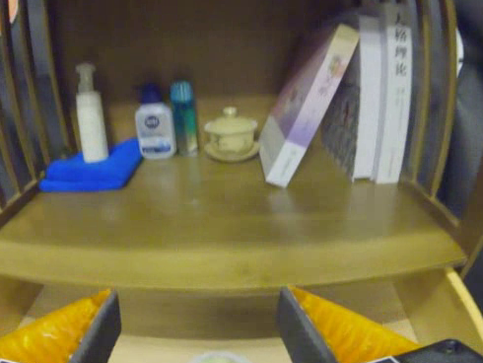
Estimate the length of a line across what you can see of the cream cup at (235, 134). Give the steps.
Actual span ≈ 7.9 cm
Endpoints: (203, 134), (255, 134)
Span in the image = 255 − 203 = 52 px
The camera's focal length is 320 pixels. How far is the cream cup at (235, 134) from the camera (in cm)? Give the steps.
Distance = focal length × actual span ÷ span in the image = 320 × 7.9 ÷ 52 = 48.6 cm
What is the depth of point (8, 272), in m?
0.258
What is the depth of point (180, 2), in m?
0.440
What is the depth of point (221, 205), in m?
0.368
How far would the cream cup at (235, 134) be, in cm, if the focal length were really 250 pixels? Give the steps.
Distance = focal length × actual span ÷ span in the image = 250 × 7.9 ÷ 52 = 38.0 cm
